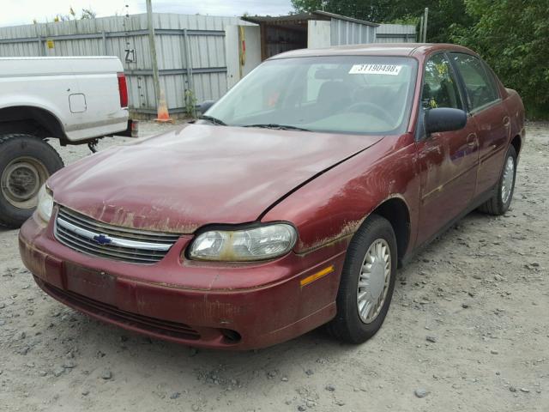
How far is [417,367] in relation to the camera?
2773mm

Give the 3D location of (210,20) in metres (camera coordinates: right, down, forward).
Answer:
(-1.62, -4.70, 13.38)

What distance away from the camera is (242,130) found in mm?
3488

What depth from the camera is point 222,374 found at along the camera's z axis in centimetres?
272

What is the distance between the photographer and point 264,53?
476 inches

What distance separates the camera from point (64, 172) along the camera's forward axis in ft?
10.3

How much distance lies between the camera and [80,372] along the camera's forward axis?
109 inches

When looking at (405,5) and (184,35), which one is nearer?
(184,35)

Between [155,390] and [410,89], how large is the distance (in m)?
2.39

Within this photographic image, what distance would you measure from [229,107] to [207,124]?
0.28 meters

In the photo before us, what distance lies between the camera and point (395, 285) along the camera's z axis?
12.4 ft

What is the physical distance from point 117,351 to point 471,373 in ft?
6.23

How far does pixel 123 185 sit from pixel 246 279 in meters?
0.87

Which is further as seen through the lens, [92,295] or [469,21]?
[469,21]

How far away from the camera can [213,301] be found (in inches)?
88.9

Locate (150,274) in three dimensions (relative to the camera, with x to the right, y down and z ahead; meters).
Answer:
(-0.55, 0.30, 2.34)

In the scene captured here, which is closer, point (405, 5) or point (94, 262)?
point (94, 262)

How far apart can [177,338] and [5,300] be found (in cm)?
177

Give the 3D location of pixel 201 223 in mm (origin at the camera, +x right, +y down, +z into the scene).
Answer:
(-327, 78, 2355)

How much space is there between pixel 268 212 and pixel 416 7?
29098mm

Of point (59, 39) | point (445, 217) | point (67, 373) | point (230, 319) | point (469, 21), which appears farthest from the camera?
point (469, 21)

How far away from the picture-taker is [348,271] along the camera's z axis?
267 centimetres

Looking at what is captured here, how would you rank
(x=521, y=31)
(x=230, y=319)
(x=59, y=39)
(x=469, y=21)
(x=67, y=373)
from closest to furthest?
(x=230, y=319) → (x=67, y=373) → (x=521, y=31) → (x=59, y=39) → (x=469, y=21)
